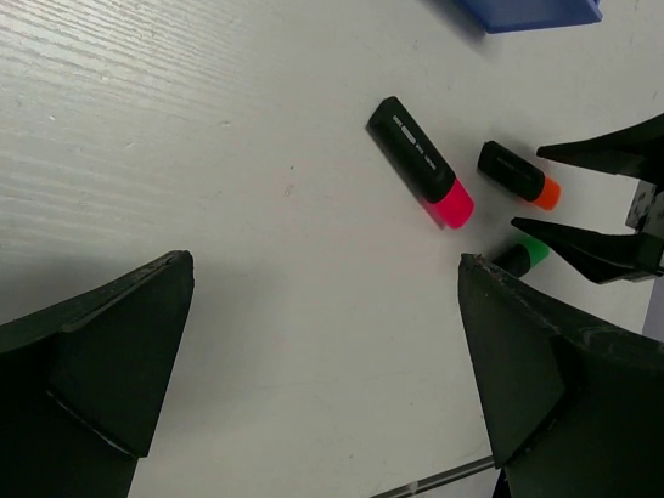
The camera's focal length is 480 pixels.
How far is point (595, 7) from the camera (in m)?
0.268
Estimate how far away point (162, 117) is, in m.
0.204
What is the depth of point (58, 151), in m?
0.181
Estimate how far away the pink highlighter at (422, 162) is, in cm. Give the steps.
Real size ~ 2.6 cm
Edges: (404, 177), (437, 152)
Size in the image = sqrt((437 - 404)**2 + (177 - 152)**2) = 41 px
Distance = focal length * real size / size in the image = 480 * 2.6 / 41 = 30.4 cm
